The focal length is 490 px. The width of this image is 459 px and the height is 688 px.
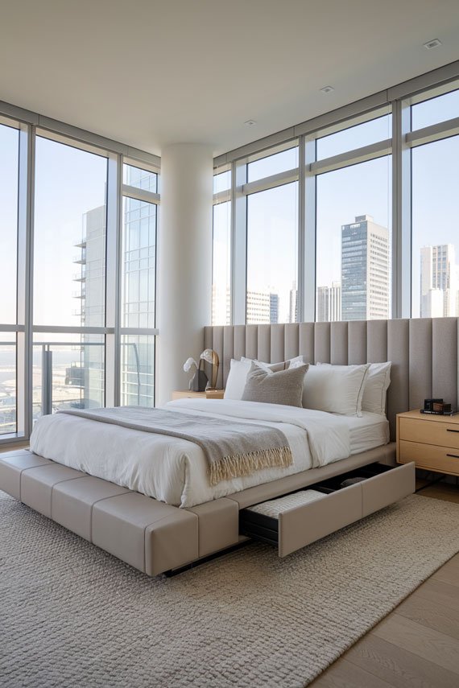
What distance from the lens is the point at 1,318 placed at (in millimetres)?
4887

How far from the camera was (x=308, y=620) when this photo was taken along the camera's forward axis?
191 centimetres

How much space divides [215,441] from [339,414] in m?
1.54

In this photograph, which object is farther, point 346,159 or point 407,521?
point 346,159

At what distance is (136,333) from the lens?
5934mm

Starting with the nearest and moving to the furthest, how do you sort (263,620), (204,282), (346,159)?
(263,620)
(346,159)
(204,282)

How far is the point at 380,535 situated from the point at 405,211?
296 cm

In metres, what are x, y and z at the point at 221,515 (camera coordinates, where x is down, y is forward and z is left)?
(0.80, 2.30, 0.04)

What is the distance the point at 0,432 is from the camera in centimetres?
492

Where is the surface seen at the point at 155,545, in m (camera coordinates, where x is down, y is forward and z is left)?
(0.83, 2.03, 0.30)

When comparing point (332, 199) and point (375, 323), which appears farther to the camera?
point (332, 199)

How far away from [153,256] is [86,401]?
6.53 feet

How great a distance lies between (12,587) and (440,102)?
15.7 feet

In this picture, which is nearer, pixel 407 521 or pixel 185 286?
pixel 407 521

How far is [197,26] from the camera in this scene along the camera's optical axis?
3.66 m

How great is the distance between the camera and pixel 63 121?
518cm

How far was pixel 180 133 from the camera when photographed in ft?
18.0

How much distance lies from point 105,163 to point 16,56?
71.0 inches

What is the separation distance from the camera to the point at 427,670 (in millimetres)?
1634

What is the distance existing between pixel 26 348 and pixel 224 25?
342 centimetres

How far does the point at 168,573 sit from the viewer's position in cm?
225

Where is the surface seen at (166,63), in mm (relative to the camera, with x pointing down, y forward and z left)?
(-2356, 4121, 530)

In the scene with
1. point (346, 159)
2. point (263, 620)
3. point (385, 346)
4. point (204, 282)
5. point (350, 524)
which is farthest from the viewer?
point (204, 282)
